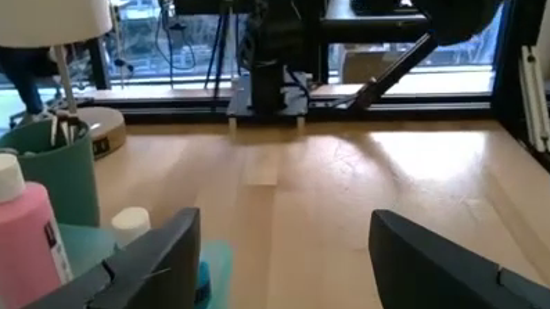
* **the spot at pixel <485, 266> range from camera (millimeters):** 77
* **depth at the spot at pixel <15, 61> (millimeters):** 2241
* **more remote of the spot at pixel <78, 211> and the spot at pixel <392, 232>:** spot at pixel <78, 211>
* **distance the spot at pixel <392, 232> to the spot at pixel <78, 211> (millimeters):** 387
